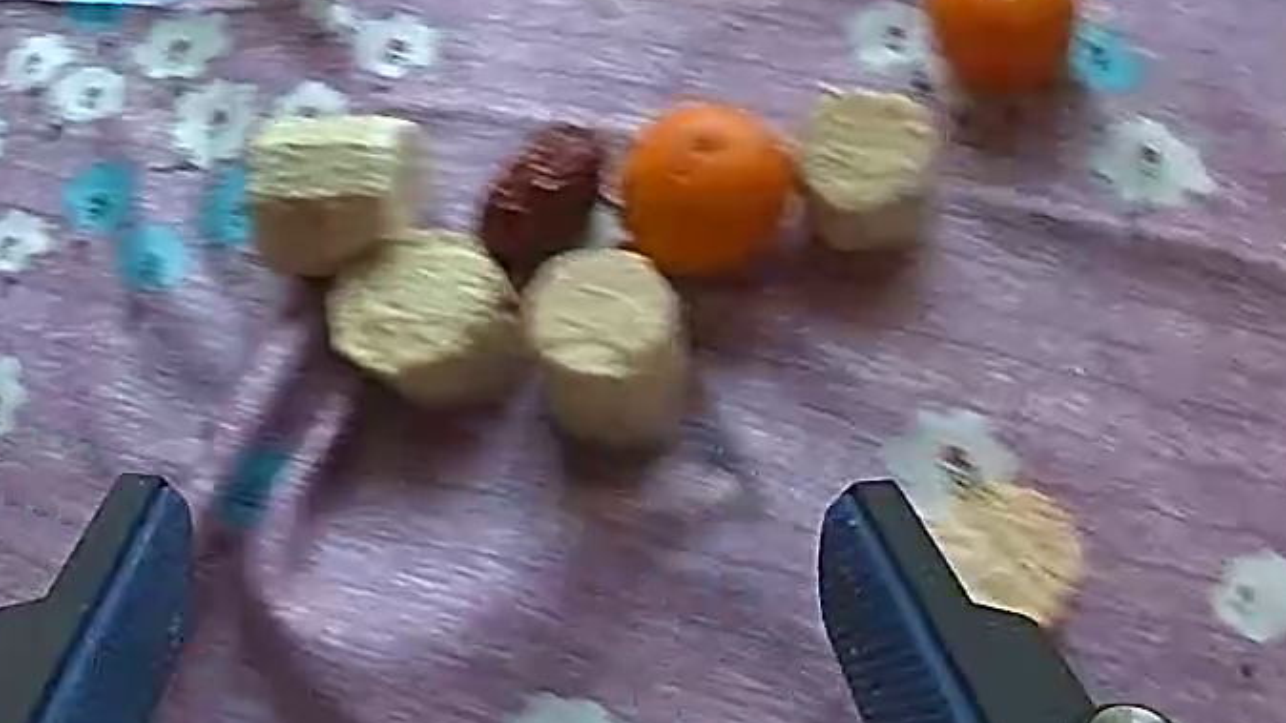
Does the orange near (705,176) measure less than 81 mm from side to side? yes
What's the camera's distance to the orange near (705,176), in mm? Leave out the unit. 217
